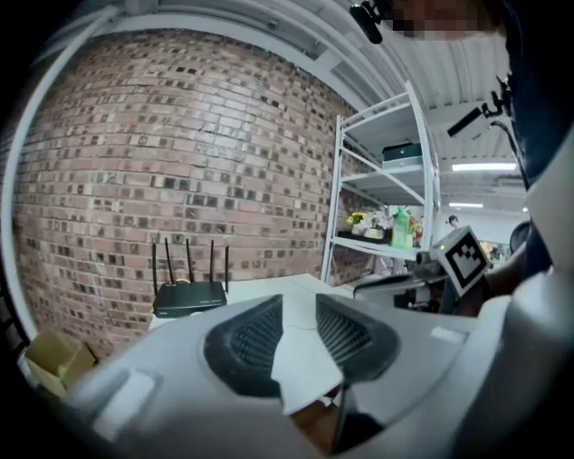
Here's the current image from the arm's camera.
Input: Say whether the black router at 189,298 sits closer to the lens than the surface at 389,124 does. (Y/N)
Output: Y
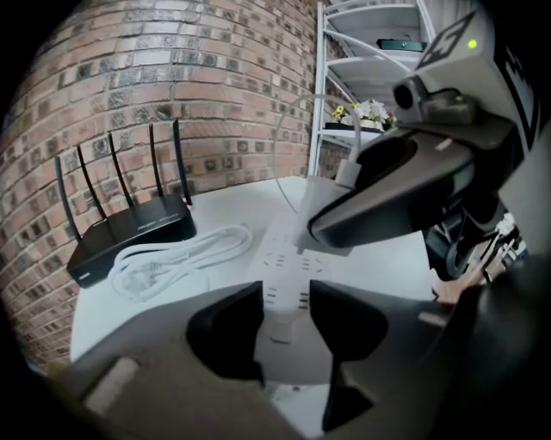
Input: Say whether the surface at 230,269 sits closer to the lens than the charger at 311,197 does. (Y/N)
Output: N
